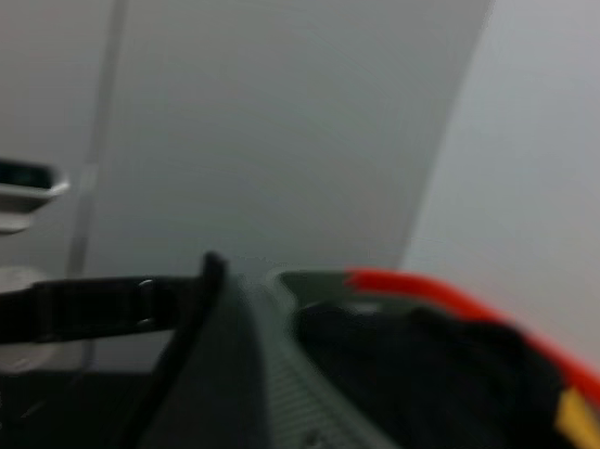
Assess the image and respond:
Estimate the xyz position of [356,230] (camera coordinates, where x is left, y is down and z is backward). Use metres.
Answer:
(-0.068, 0.007, -0.794)

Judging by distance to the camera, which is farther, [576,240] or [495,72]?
[495,72]

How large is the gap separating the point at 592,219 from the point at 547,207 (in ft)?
0.17

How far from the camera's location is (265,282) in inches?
23.74

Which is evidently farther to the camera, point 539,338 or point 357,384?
point 539,338

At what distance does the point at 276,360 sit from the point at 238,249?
0.639 ft

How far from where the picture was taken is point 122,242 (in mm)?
685

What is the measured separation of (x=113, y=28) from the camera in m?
0.61

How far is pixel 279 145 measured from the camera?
0.71 m

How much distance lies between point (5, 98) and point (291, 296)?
1.025 feet

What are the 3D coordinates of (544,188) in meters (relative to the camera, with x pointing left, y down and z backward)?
(-0.251, -0.037, -0.674)

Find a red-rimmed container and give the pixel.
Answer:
[480,313]

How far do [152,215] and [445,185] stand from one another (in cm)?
34.4

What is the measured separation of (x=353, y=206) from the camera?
2.560 ft

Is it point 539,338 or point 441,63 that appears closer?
point 539,338

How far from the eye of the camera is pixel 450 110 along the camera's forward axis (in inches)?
30.92

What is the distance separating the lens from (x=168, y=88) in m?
0.65

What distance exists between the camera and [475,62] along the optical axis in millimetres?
763
